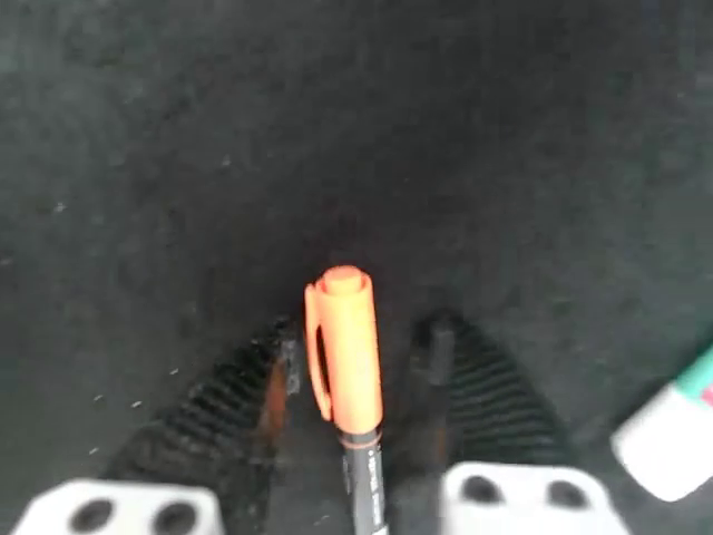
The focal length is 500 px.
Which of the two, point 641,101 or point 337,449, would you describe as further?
point 337,449

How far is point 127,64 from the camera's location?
3.80 inches

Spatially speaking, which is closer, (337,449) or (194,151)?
(194,151)

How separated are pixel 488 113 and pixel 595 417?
0.283 feet

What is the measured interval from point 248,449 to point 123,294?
0.055m

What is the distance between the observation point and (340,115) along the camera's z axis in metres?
0.101

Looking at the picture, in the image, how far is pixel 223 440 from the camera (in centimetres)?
9.0

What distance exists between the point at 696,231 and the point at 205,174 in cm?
10.5

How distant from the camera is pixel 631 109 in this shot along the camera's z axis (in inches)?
3.86

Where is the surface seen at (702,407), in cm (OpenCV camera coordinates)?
(8.5, 3.5, 12.2)

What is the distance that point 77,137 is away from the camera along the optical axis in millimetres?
103

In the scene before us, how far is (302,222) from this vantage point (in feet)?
0.366

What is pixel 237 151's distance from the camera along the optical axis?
104 mm

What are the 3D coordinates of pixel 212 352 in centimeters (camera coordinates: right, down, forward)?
(-3.5, 2.3, 12.9)

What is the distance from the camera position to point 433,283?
0.117 metres

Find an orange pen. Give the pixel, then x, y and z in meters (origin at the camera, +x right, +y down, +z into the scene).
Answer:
[343,347], at (-0.001, 0.019, 0.114)

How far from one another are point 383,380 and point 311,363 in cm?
2.2
